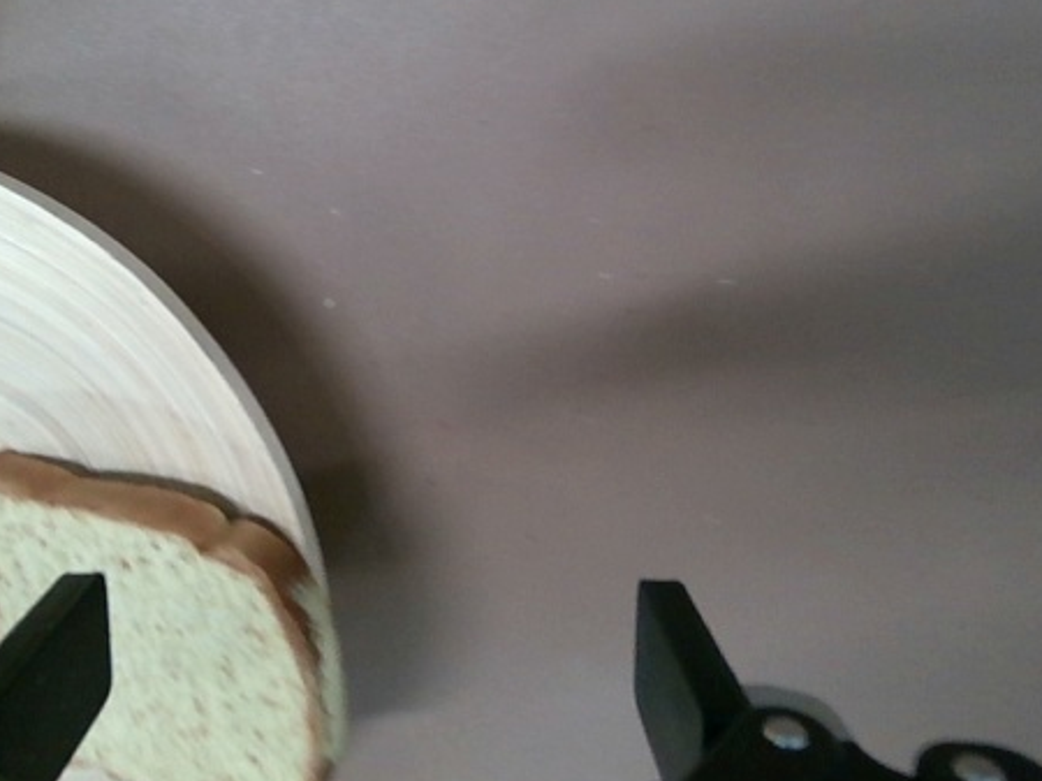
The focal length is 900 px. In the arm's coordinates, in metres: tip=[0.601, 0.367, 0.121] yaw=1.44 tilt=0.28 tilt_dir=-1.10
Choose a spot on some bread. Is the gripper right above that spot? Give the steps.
Bread: pixel (218, 721)
Spot straight below the gripper: (490, 359)
Offset right in the picture ~ -0.075 m
Offset up in the picture ~ -0.105 m
Picture right, in the arm's axes = (cos(yaw), sin(yaw)) = (cos(1.44), sin(1.44)) = (0.130, 0.991)
Picture up, in the arm's axes = (-sin(yaw), cos(yaw)) = (-0.991, 0.130)
Move = offset right * picture right + offset up * picture up = -0.075 * (0.130, 0.991) + (-0.105) * (-0.991, 0.130) = (0.094, -0.088) m
Target = tip + move = (0.601, 0.367) + (0.094, -0.088) = (0.695, 0.279) m
Distance to move = sqrt(0.094**2 + (-0.088)**2) = 0.129 m
Lined up (within 0.02 m)? 0.129 >= 0.02, so no
